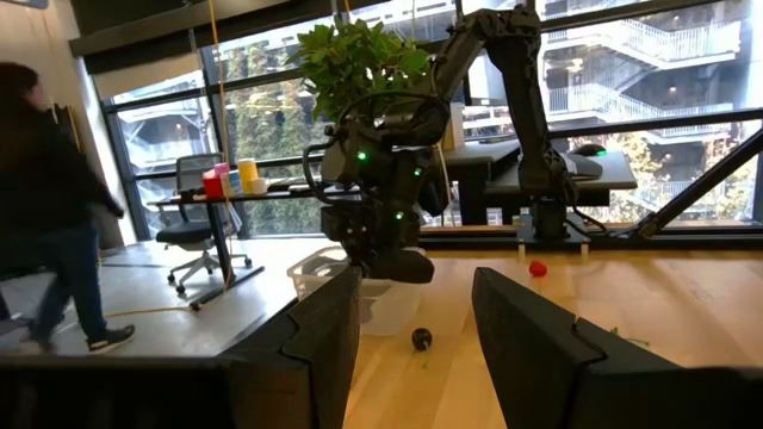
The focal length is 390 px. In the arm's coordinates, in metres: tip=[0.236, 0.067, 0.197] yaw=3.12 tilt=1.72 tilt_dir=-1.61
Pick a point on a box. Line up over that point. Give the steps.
Box: pixel (390, 298)
Where the gripper would land: below the image
Error right in the image ≈ -0.020 m
Error up in the image ≈ 0.367 m
Image right, in the arm's axes = (cos(yaw), sin(yaw)) = (cos(3.12), sin(3.12)) = (-1.000, 0.022)
Image up, in the arm's axes = (-sin(yaw), cos(yaw)) = (-0.022, -1.000)
Move = error right × image right + error up × image up = -0.020 × (-1.000, 0.022) + 0.367 × (-0.022, -1.000) = (0.012, -0.367) m
Target = tip + move = (0.236, 0.067) + (0.012, -0.367) = (0.248, -0.300) m
Length of the move = √(0.012² + (-0.367)²) = 0.367 m
Lined up before moving (within 0.02 m)? 0.367 ≥ 0.02, so no
